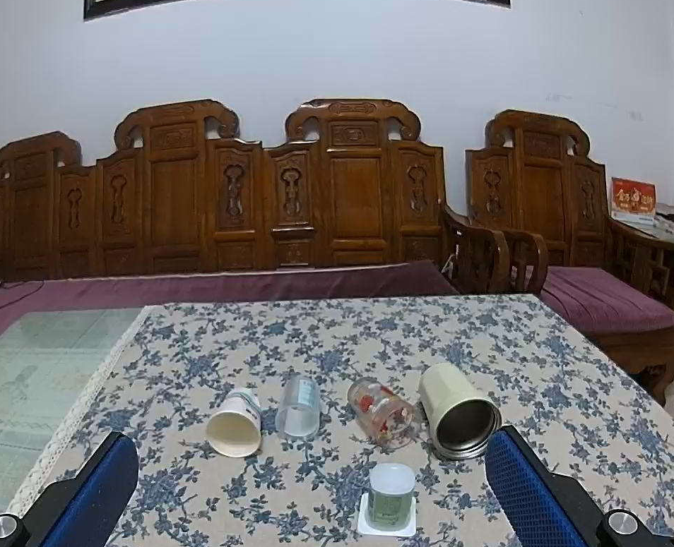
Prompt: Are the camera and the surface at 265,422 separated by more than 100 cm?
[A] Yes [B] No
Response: B

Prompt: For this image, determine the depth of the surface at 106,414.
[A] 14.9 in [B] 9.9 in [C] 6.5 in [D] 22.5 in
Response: D

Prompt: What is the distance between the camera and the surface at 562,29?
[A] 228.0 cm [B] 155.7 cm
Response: B

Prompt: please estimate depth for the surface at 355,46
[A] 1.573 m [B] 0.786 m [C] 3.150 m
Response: A

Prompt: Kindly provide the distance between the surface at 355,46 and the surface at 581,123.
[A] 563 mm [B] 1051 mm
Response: B

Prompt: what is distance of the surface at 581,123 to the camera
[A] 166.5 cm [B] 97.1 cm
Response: A

